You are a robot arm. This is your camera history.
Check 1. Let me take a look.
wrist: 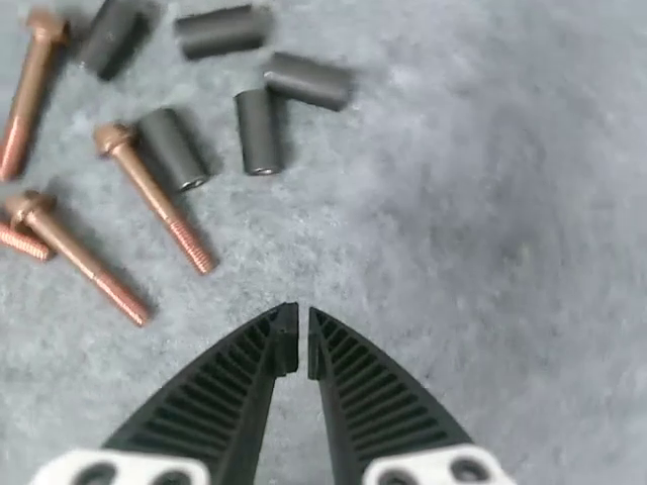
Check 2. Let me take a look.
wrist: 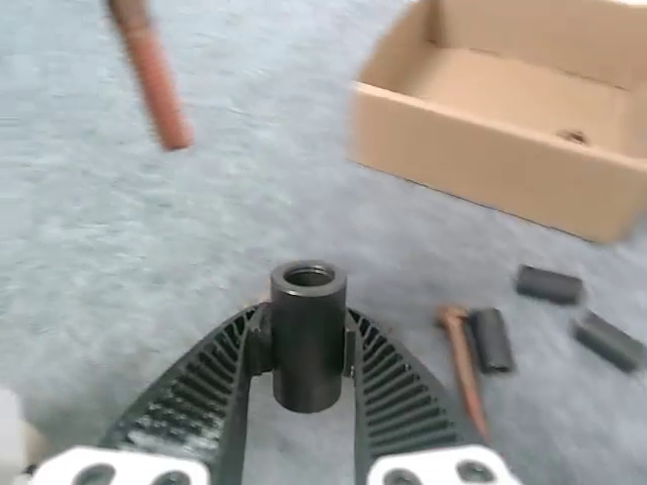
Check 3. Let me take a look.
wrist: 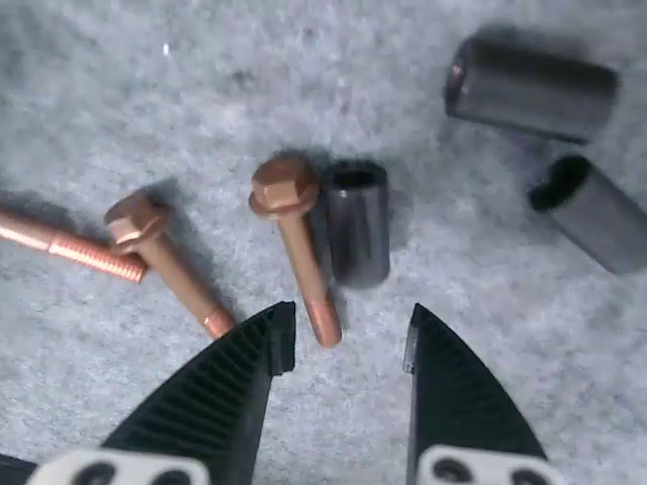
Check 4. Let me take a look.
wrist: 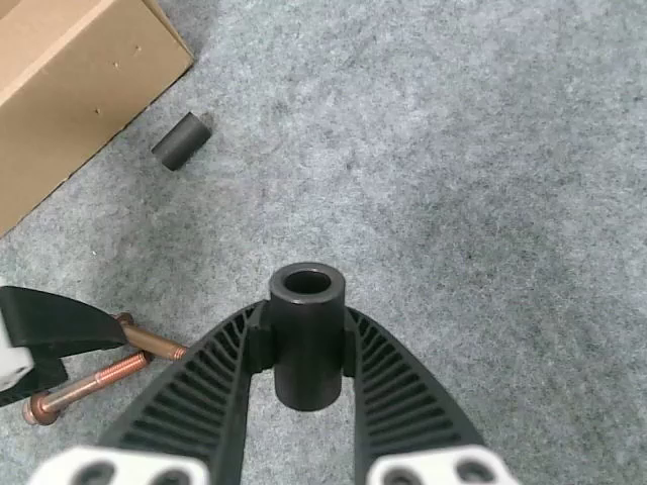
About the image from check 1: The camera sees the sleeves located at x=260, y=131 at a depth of 7.8 inches.
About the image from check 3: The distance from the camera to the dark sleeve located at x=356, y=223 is 4.9 inches.
